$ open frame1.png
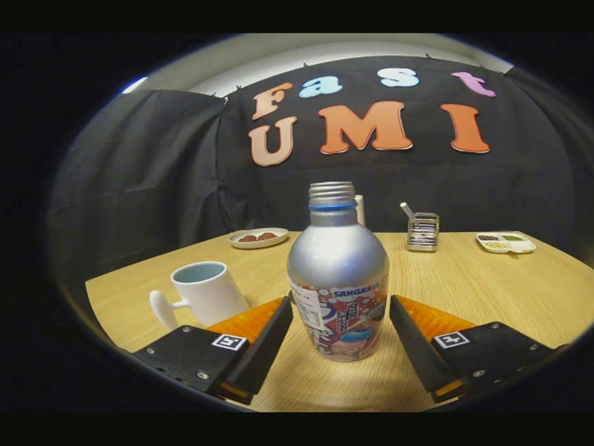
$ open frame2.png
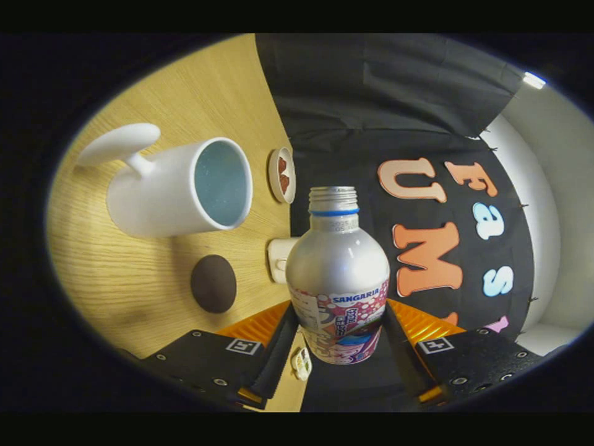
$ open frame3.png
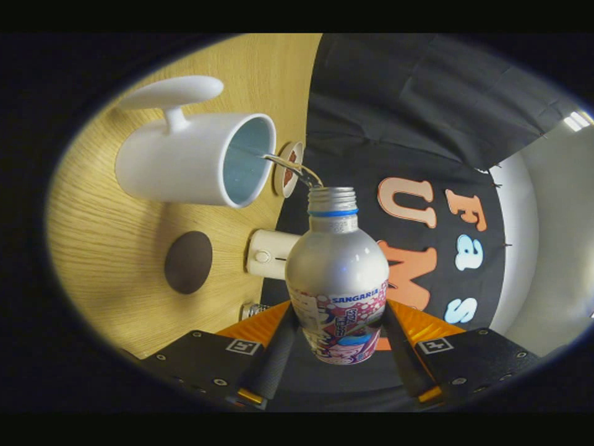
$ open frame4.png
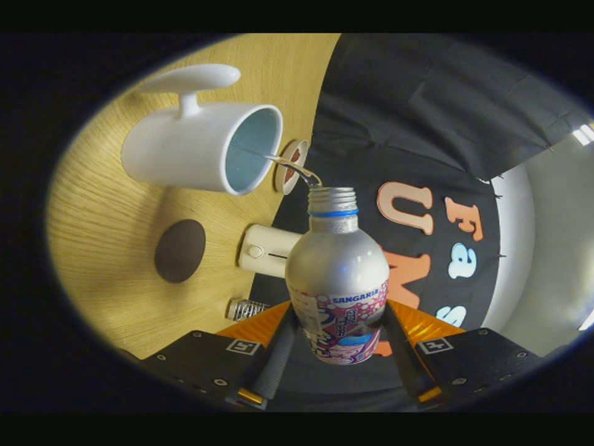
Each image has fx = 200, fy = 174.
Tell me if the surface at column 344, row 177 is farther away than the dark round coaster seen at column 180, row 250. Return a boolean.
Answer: True
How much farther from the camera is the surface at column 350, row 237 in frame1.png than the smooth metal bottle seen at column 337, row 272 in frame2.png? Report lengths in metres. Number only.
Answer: 0.023
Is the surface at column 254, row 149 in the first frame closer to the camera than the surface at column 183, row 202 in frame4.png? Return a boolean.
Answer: False
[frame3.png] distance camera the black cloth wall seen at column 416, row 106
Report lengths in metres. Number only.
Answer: 0.653
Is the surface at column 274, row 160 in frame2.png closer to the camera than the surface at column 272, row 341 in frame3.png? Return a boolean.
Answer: False
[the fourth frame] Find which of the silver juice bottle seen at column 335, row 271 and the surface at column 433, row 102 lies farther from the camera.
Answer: surface at column 433, row 102
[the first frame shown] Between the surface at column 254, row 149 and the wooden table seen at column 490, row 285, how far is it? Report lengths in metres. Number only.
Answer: 1.152
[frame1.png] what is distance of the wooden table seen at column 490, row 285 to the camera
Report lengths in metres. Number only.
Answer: 0.200
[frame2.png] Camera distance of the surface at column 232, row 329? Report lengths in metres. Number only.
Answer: 0.098
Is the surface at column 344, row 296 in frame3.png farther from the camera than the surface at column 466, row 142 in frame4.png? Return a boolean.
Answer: False
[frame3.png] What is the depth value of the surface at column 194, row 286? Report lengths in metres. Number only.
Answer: 0.257
